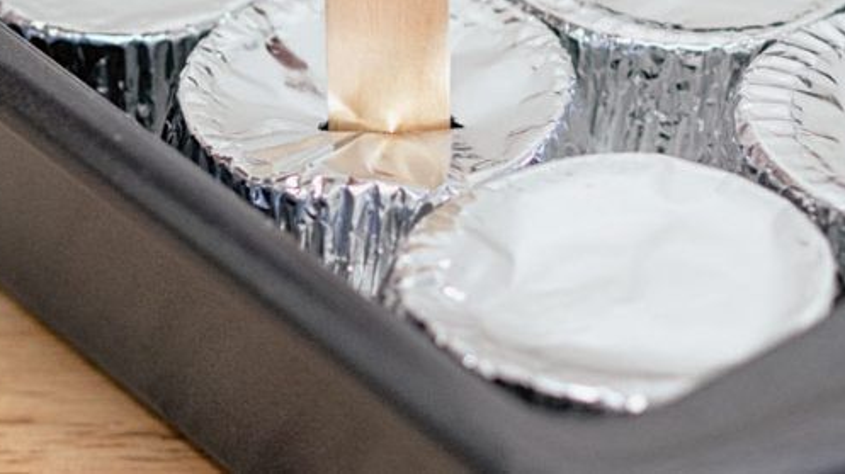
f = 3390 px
[request] Longest visible extent of the foil-covered cup at (611,277)?
[reply] about 6.0 centimetres
[request] Quick one: depth of the foil-covered cup at (611,277)?
[reply] about 46.0 centimetres
